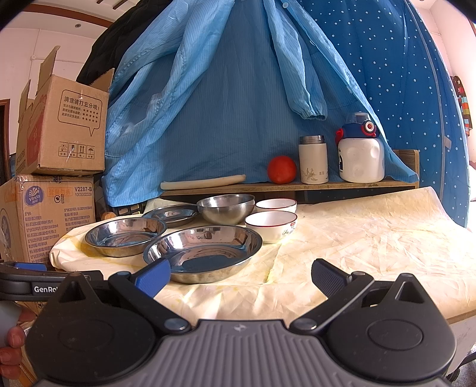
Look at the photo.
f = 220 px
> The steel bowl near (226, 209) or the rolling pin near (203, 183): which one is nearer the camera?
the steel bowl
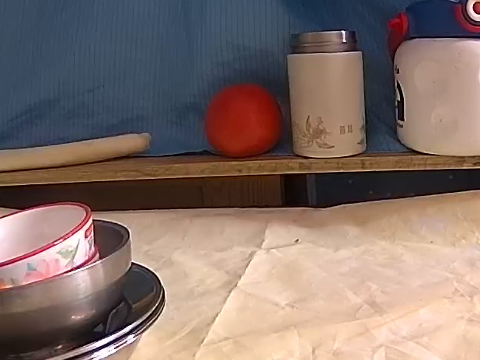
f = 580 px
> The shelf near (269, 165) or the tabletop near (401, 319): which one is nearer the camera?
the tabletop
